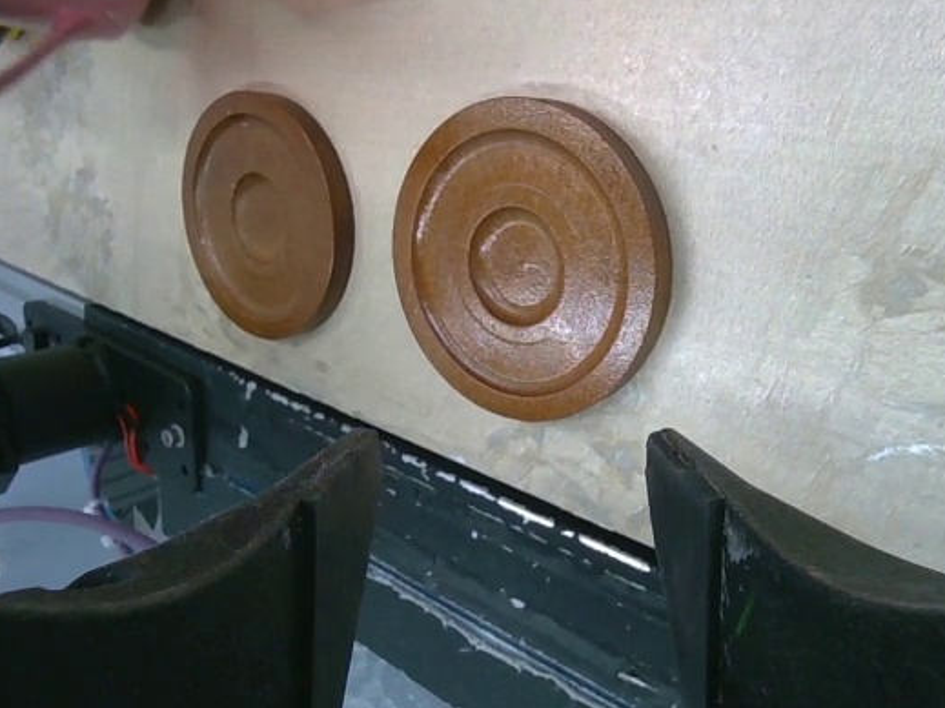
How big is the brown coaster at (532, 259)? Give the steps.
Physical size ≈ 10.6 cm
Opposite edges: (532, 101), (532, 419)
Size in the image = 419 - 101 = 318 px
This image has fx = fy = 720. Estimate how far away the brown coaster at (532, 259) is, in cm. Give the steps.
Depth = focal length · physical size / size in the image = 720 · 10.6 / 318 = 24.0 cm
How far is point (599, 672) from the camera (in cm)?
27.0
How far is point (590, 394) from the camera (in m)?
0.237
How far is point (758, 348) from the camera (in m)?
0.213
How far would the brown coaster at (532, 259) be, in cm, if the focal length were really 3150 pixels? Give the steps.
Depth = focal length · physical size / size in the image = 3150 · 10.6 / 318 = 105.0 cm
